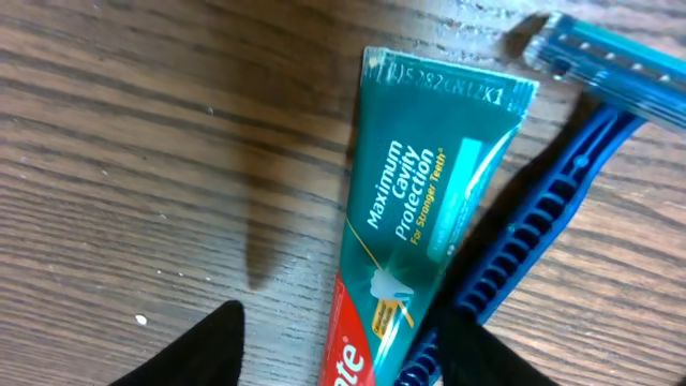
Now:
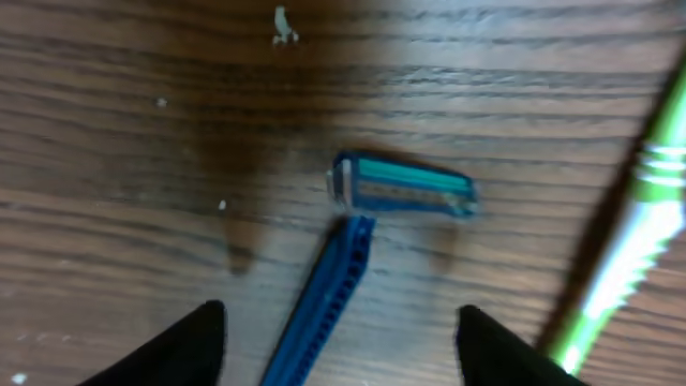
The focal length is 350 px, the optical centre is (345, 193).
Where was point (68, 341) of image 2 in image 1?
[203, 284]
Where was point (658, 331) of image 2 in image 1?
out of view
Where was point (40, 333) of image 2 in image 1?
[177, 272]
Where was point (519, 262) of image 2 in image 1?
out of view
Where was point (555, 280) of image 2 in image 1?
out of view
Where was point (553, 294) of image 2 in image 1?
out of view
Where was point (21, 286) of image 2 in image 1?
[176, 213]
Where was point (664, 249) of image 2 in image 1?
out of view
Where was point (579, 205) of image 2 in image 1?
out of view
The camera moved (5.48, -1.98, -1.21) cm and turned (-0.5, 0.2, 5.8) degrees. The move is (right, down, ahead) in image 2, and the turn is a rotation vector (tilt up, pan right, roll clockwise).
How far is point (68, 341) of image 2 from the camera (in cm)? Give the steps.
Same point in image 1: (203, 284)
Lens distortion: small
With the camera's turn undone = (203, 284) rotated by (0.5, -0.2, -5.8) degrees = (212, 295)
Shift in x = 212 - 68 = 144 px
Pixels from centre = 212 - 345 = -133 px
Depth = (focal length × move right - pixels from centre × move ahead) / shift = (350 × 5.48 - (-133) × (-1.21)) / 144 = (1918 - 160.93) / 144 = 1757.07 / 144 = 12.2 cm
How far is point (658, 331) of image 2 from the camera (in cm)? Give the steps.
Same point in image 1: out of view, so can't triangulate
Depth by eye ≈ 12.0 cm
